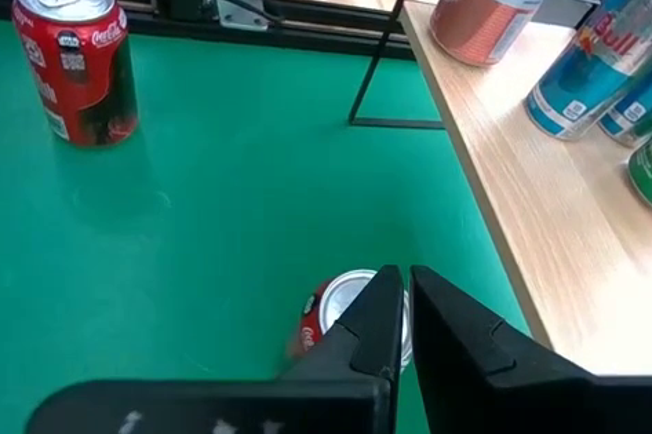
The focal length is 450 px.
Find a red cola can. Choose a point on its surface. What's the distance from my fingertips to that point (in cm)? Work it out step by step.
Where the fingertips would meet: pixel (414, 286), depth ≈ 10.9 cm
Red cola can: pixel (68, 15), depth ≈ 27.9 cm
Ahead = object depth − fingertip depth = 27.9 − 10.9 = 17.0 cm
Right of the fingertips ≈ -20.1 cm
Down from the fingertips ≈ -14.1 cm
Distance = √(ahead² + right² + down²) = √(17.0² + (-20.1)² + (-14.1)²) = 29.9 cm
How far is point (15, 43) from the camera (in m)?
0.402
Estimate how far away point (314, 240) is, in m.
0.390
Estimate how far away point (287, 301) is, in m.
0.352
